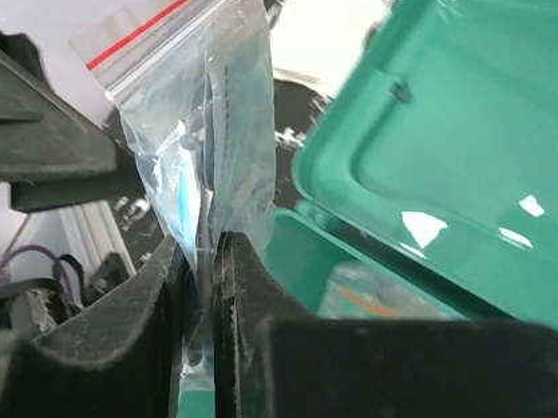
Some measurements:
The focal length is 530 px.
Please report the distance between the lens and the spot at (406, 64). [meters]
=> Roughly 0.300 meters.
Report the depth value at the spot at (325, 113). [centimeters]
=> 29.4 centimeters or so.
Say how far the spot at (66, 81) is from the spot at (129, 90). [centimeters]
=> My estimate is 55.3 centimeters.
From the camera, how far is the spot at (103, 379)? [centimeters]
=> Looks like 4.8 centimeters.
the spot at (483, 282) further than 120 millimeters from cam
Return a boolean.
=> True
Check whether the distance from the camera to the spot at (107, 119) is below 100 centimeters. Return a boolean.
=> True
